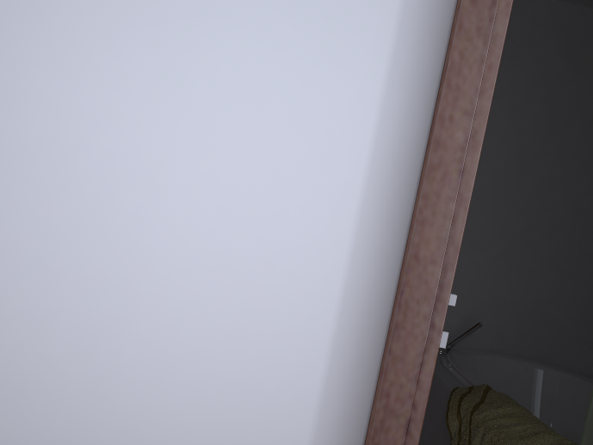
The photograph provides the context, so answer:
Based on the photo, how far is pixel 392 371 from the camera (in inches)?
47.3

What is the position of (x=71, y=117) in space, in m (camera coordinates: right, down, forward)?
(-0.35, -0.16, 1.16)

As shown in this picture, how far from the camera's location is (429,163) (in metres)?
1.17

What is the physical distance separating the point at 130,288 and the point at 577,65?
3387mm

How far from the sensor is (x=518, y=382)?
12.9ft

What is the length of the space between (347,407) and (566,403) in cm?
292

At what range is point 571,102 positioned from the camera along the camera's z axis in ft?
13.1

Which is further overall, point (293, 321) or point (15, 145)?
point (293, 321)

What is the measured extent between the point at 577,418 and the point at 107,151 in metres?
3.26

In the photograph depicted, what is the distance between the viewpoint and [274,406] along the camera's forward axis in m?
1.24

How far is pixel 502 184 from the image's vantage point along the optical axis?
3.99m

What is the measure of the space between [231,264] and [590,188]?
3291 millimetres

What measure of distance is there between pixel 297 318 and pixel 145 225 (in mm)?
283

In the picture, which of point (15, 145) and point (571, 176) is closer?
point (15, 145)

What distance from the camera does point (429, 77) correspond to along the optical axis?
121 cm

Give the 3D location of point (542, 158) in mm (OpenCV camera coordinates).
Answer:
(1277, -332, 4003)

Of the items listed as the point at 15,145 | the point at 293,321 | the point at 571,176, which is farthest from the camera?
the point at 571,176

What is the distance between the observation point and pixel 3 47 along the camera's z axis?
44.7 inches

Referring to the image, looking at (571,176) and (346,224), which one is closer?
(346,224)

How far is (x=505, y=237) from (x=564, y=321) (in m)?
0.55

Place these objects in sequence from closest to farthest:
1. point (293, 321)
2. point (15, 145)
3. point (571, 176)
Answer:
1. point (15, 145)
2. point (293, 321)
3. point (571, 176)

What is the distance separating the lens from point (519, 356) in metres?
4.10

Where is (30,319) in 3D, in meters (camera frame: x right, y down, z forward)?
(-0.41, 0.15, 1.18)
